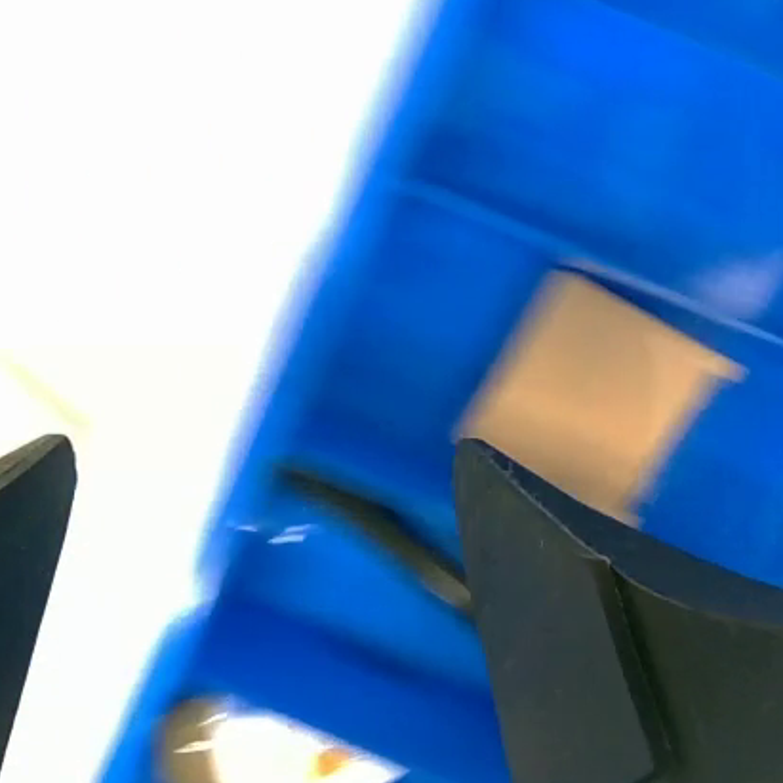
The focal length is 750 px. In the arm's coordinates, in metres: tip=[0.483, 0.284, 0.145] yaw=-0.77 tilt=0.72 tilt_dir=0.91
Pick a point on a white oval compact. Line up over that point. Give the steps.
White oval compact: at (254, 764)
Where the gripper would land: (284, 405)
Offset right in the image ≈ -0.018 m
Offset up in the image ≈ -0.150 m
Image right, in the arm's axes = (cos(yaw), sin(yaw)) = (cos(-0.77), sin(-0.77)) = (0.718, -0.696)
Image up, in the arm's axes = (-sin(yaw), cos(yaw)) = (0.696, 0.718)
Move = offset right * image right + offset up * image up = -0.018 * (0.718, -0.696) + (-0.150) * (0.696, 0.718) = (-0.117, -0.095) m
Target = tip + move = (0.483, 0.284) + (-0.117, -0.095) = (0.366, 0.189) m
Distance to move = sqrt((-0.117)^2 + (-0.095)^2) = 0.151 m
Lined up before the move (within 0.02 m)? 0.151 >= 0.02, so no
